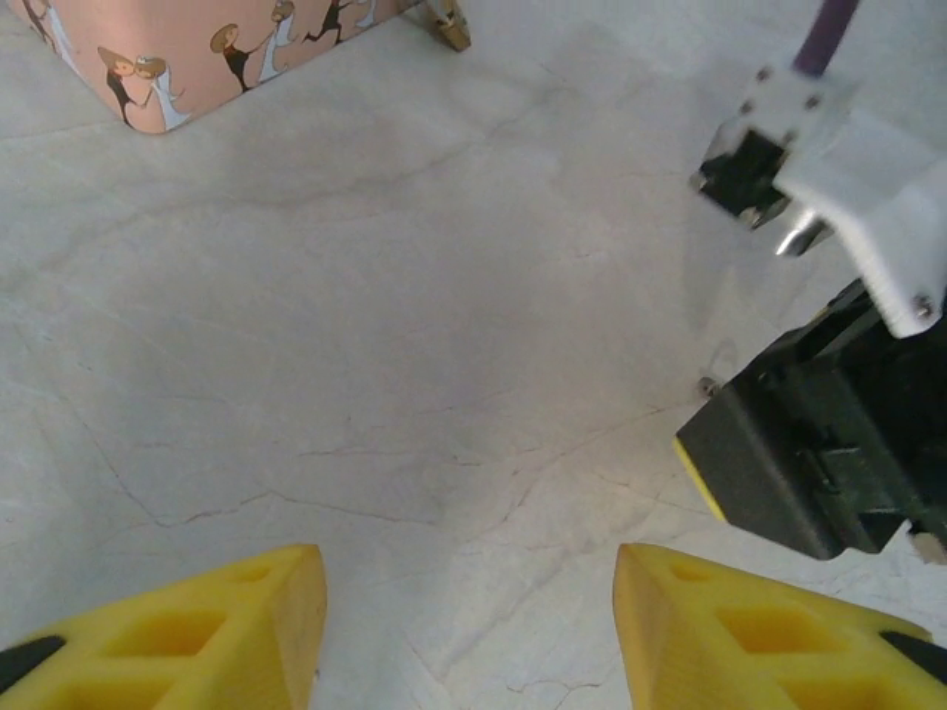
(1) Does a leftward nudge carry the pink tin at (193,52) away from the centre or toward the centre of the image?
Solution: Away from the centre.
(2) Does the left side of the frame lie nearer to the pink tin at (193,52) than the right side does?
Solution: Yes.
